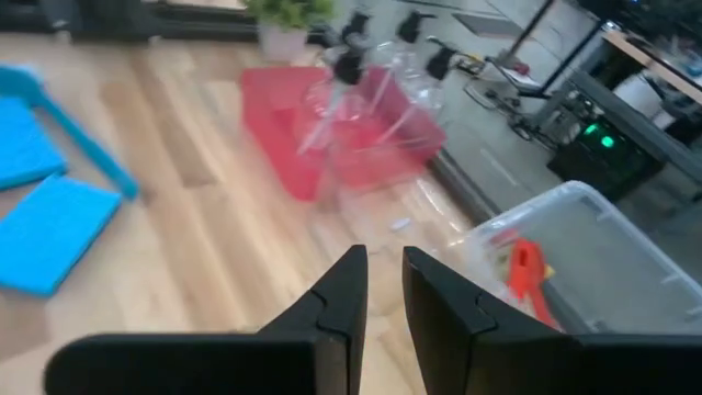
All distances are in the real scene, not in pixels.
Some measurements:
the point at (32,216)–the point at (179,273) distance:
12.9 centimeters
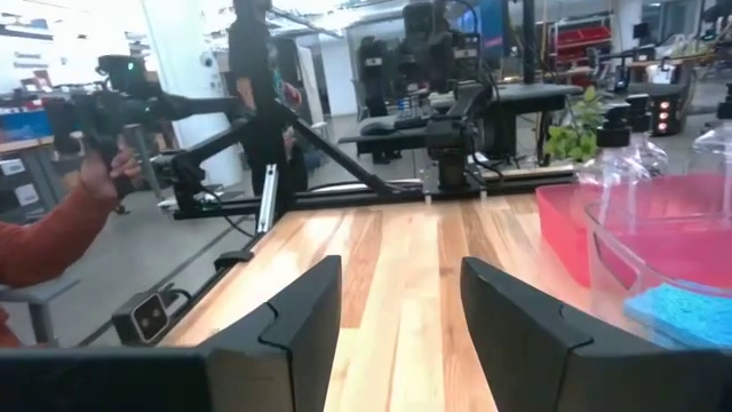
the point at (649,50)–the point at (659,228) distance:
412.3 centimeters
